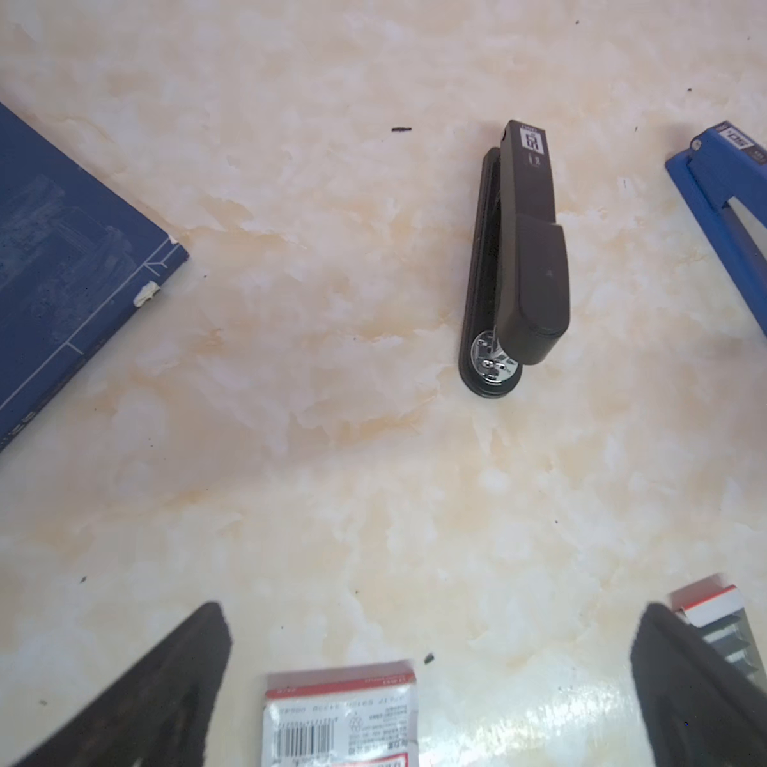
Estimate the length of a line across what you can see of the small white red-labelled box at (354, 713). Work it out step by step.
Physical span ~ 6.8 cm
Opposite edges: (263, 713), (418, 713)
Apparent span = 418 - 263 = 155 px
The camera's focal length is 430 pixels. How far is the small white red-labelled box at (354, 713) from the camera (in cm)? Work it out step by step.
Depth = focal length * physical span / apparent span = 430 * 6.8 / 155 = 18.9 cm
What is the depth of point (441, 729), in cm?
20.7
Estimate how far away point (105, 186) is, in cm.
21.9
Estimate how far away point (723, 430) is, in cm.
27.6
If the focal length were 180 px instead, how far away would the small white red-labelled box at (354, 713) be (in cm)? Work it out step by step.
Depth = focal length * physical span / apparent span = 180 * 6.8 / 155 = 7.9 cm
